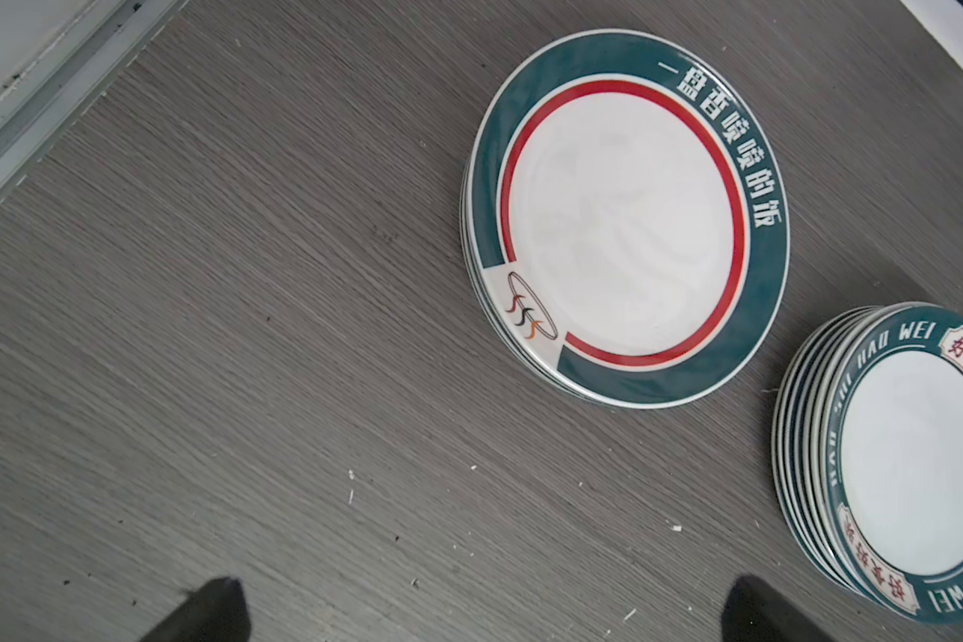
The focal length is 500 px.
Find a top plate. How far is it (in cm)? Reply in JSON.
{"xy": [627, 217], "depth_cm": 30.1}
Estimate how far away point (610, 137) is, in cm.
29.9
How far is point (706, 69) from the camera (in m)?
0.301
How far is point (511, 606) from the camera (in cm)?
29.1
